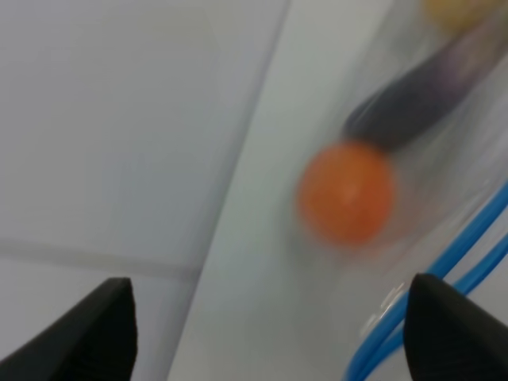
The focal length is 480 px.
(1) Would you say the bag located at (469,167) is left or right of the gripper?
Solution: Right.
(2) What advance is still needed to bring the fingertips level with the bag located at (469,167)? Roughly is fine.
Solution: Approximately 9 in.
